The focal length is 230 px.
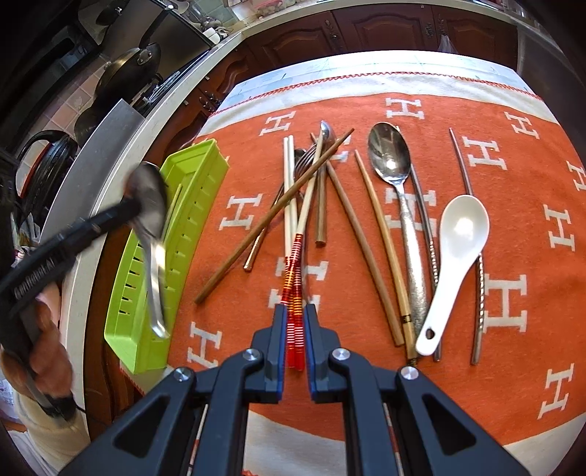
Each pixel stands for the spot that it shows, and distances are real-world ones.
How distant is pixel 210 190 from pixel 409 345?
263 mm

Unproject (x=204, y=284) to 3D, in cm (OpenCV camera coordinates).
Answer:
(-9.5, 3.4, 22.3)

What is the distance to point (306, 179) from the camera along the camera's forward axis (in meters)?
0.197

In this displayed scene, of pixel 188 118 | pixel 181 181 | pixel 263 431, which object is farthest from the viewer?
pixel 188 118

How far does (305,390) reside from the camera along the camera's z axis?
147 mm

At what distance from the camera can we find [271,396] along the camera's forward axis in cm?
6.6

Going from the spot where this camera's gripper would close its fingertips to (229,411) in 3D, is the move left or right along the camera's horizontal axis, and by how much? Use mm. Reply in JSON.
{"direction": "left", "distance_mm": 19}

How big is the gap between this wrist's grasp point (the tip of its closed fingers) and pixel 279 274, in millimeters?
66

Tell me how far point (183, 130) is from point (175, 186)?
0.781ft

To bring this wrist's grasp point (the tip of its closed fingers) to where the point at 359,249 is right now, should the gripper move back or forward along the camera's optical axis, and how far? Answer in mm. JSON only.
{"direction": "forward", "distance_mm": 42}

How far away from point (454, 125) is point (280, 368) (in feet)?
0.900

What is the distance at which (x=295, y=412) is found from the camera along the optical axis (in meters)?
0.142

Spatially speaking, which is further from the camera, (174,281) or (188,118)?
(188,118)

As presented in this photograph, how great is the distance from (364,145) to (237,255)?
0.560 ft

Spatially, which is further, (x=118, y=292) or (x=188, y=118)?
(x=188, y=118)

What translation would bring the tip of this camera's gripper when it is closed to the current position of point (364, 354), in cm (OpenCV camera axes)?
(4.9, 3.6, 1.2)

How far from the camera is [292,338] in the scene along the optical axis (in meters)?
0.161

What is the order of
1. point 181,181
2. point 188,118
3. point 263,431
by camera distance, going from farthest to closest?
point 188,118 → point 181,181 → point 263,431

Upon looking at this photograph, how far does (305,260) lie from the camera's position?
7.35 inches

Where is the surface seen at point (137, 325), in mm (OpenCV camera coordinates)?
(-222, 104, 251)

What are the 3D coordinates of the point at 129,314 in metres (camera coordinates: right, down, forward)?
(-0.239, 0.090, 0.252)

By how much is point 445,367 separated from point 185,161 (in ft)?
1.288

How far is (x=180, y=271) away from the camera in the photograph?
229 millimetres

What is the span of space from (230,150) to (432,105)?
28.4 centimetres

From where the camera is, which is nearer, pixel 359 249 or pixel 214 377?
pixel 214 377

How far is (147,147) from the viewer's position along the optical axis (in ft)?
1.115

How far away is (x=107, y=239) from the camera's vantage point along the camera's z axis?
0.300m
